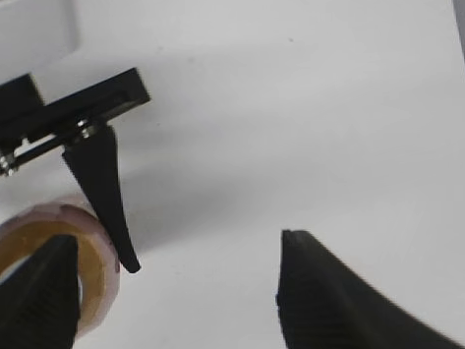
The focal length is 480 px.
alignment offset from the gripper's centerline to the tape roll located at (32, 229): left 6.5 cm / down 4.1 cm
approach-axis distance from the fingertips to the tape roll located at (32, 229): 8.6 cm
